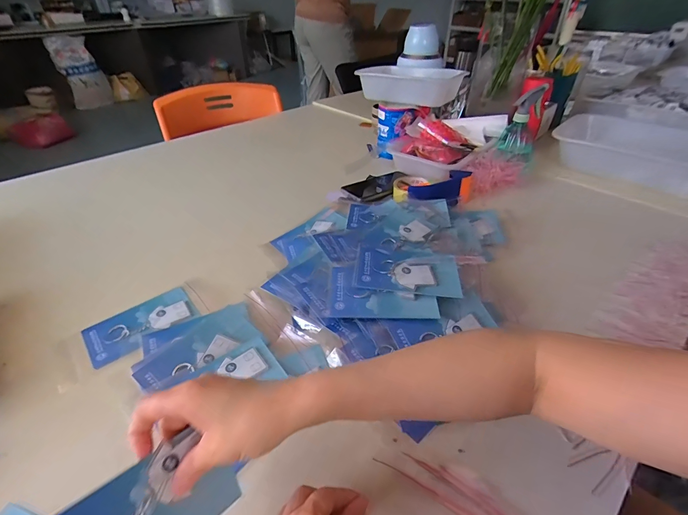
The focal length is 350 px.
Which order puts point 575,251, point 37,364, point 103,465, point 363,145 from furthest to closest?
point 363,145 → point 575,251 → point 37,364 → point 103,465

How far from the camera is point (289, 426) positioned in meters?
0.255

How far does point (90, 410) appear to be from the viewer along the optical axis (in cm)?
39.0

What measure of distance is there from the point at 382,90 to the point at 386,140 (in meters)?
0.127

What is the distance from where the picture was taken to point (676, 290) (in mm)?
523

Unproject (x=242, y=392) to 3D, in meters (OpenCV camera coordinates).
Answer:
(-0.075, 0.100, 0.261)

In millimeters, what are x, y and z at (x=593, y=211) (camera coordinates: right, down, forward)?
(495, -91, 703)

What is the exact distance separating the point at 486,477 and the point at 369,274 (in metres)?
0.249

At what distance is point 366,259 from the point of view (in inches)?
19.32

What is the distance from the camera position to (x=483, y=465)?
0.343 meters

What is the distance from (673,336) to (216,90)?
1.378 meters

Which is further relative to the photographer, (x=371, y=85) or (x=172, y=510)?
(x=371, y=85)

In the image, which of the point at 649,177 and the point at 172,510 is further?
the point at 649,177

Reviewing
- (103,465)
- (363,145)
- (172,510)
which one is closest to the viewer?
(172,510)

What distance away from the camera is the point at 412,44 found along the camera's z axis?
3.295ft

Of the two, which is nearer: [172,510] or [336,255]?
[172,510]

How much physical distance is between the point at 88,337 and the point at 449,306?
0.475 metres

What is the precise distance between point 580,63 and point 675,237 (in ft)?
2.423

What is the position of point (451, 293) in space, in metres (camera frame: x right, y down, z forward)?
(0.137, 0.046, 0.450)

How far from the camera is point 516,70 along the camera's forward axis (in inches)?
40.86

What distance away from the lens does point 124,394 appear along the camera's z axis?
0.395 m

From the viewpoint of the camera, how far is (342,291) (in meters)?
0.455

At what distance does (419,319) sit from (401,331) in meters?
0.028
